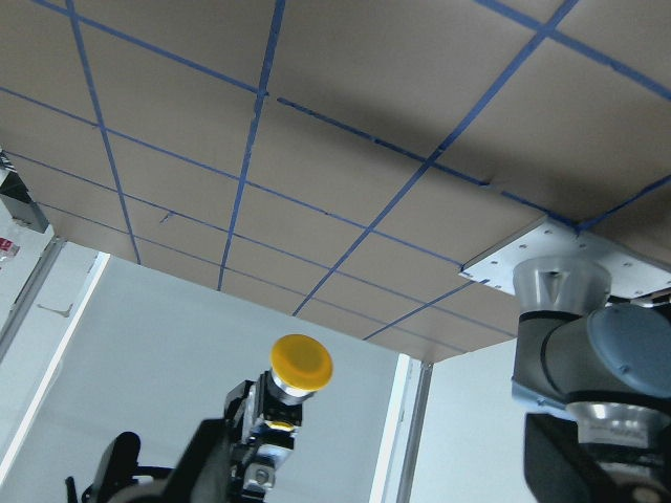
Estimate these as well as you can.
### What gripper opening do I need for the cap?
Looks like 4.3 cm.

